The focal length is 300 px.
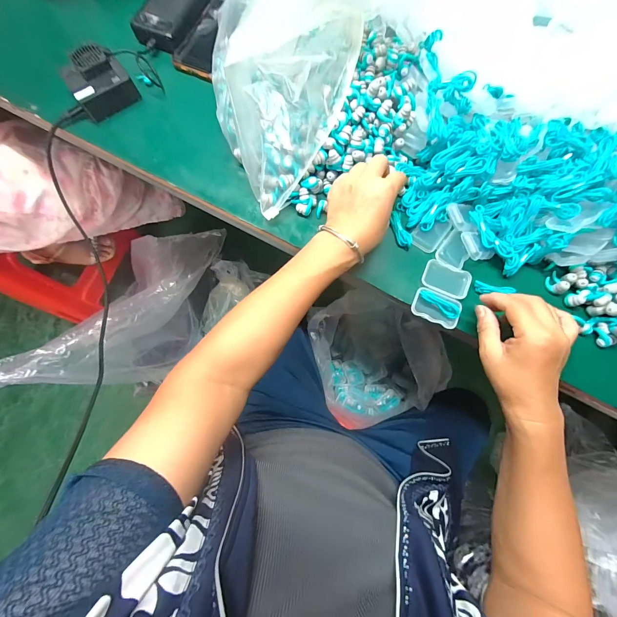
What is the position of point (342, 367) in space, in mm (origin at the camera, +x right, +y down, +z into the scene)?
(77, 132, 668)

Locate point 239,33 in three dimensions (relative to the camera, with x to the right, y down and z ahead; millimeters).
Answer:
(-67, -270, 292)

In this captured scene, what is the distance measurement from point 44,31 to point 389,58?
56.9 cm

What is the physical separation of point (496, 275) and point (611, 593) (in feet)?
2.412

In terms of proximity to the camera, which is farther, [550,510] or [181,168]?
[181,168]

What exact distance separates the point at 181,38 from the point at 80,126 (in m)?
0.198

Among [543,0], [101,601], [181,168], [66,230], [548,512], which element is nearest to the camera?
[101,601]

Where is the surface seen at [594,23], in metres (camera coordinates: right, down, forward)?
(0.449, -0.448, 0.468)

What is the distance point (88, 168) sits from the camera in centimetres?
60.5

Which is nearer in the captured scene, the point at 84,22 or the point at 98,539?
the point at 98,539

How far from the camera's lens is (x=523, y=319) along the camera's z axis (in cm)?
28.0

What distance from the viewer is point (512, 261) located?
0.354m

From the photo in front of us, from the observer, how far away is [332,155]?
36.1cm

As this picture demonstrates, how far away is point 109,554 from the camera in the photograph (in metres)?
0.159

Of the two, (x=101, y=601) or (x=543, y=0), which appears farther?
(x=543, y=0)

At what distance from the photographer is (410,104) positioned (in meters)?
0.361

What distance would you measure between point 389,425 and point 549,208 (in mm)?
402

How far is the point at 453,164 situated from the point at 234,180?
27.5cm

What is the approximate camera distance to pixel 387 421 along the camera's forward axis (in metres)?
0.550

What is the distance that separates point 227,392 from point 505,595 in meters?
0.318

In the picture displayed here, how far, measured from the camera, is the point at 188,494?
8.41 inches

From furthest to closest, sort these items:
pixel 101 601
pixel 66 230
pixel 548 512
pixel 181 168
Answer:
1. pixel 66 230
2. pixel 181 168
3. pixel 548 512
4. pixel 101 601

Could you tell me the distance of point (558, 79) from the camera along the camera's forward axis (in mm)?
408
